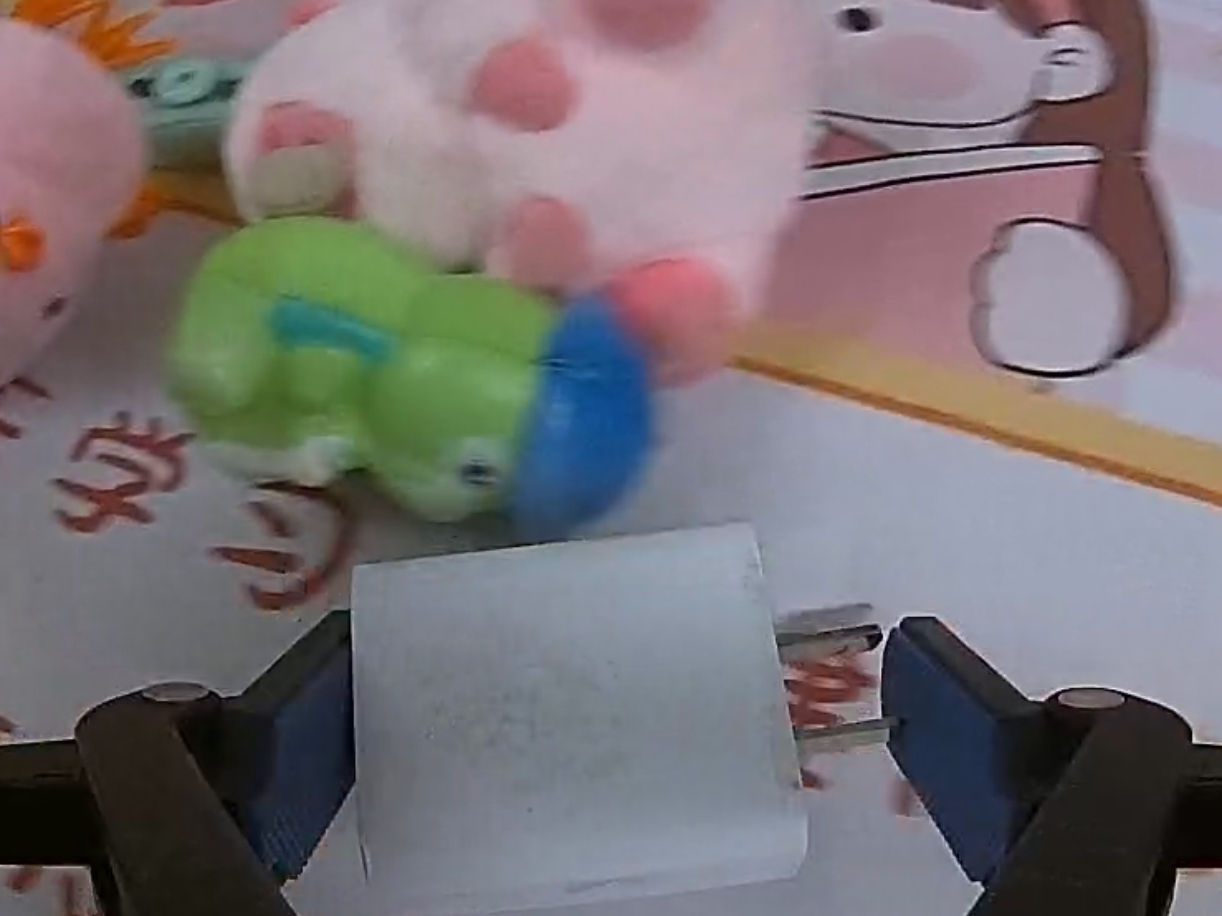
Query: Test: the white charger at <572, 716> width greater than 9 centimetres? Return a boolean.
Result: false
Query: Guess how far the white charger at <572, 716> is from the lens.
Result: about 12.1 centimetres
